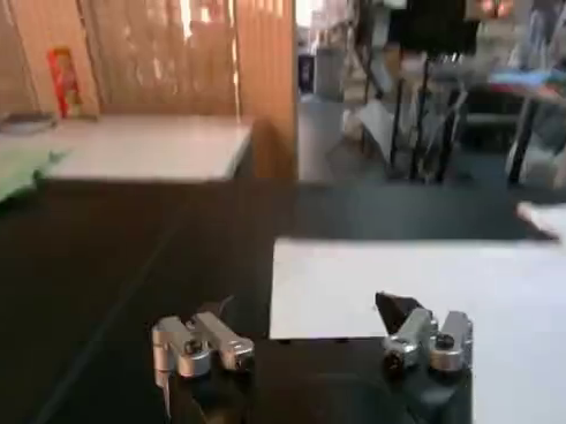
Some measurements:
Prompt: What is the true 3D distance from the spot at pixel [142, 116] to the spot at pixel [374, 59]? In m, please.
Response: 3.19

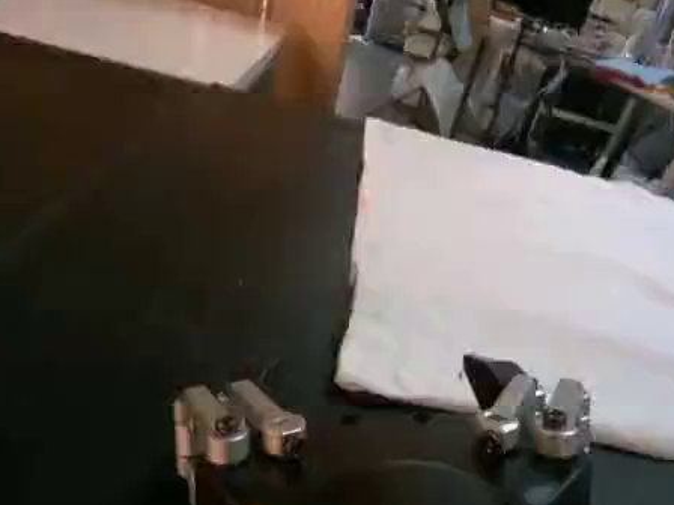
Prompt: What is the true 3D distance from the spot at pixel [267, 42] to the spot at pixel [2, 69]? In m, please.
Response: 0.49

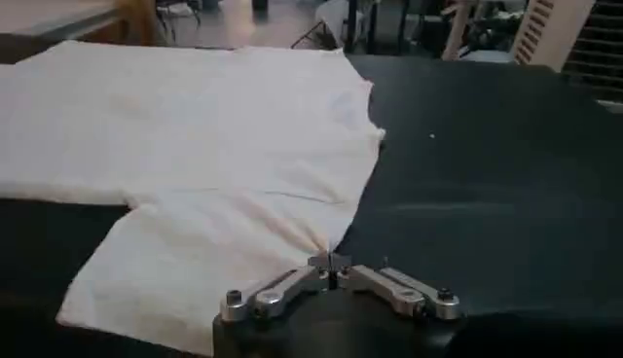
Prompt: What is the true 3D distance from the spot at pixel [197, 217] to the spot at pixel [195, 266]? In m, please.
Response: 0.05

